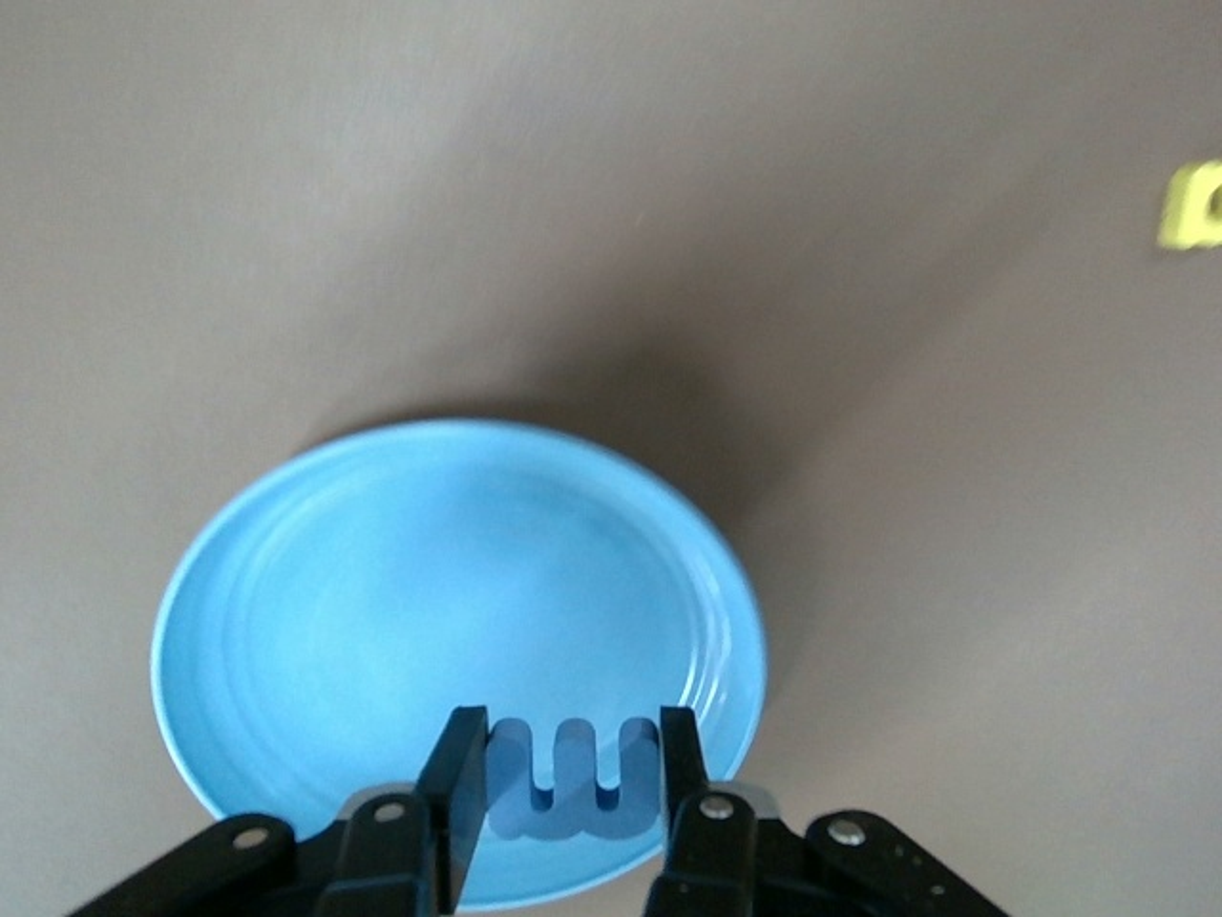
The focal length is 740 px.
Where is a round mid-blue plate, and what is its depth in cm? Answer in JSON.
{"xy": [417, 572], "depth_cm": 24.5}
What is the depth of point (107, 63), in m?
0.190
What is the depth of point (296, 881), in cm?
10.6
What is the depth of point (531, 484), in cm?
23.3
